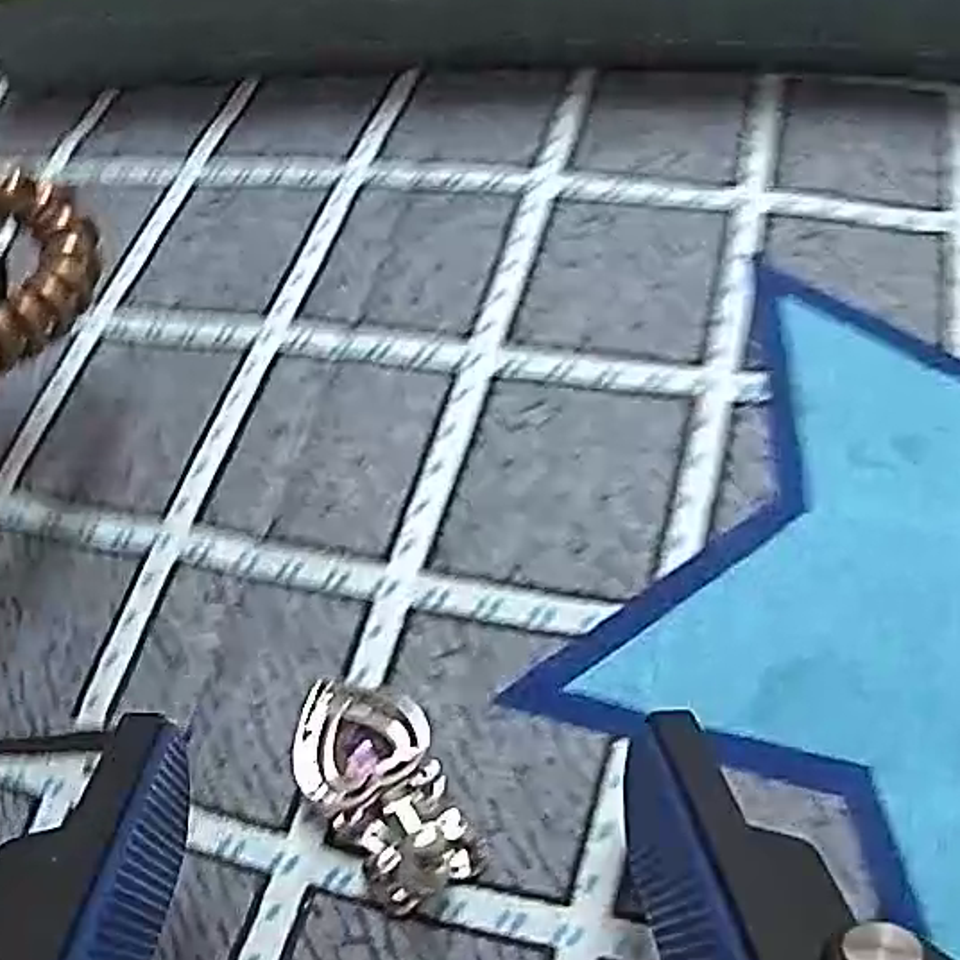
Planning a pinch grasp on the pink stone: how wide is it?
19 mm
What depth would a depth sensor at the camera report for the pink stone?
141 mm
